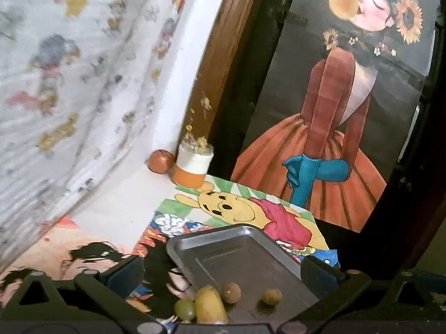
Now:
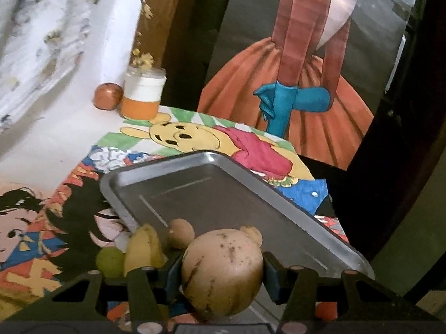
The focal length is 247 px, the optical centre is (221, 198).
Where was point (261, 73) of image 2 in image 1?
[290, 146]
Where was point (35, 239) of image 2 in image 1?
hidden
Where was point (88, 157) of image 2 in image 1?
[154, 221]
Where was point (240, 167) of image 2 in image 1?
[271, 239]
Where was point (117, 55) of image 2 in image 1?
[169, 125]
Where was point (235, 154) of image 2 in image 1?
[266, 226]
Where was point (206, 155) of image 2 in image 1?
[245, 228]
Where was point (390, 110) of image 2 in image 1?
[402, 177]
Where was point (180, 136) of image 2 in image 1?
[223, 206]
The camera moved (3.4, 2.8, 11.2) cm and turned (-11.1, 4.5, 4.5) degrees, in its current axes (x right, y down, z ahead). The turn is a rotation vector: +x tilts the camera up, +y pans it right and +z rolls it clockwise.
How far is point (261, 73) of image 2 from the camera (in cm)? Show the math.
Match in image 1: (290, 146)
Lens distortion: too large to triangulate
Estimated depth ≈ 68.7 cm
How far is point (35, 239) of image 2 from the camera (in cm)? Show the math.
Match in image 1: hidden, so can't triangulate
Estimated depth ≈ 17.6 cm
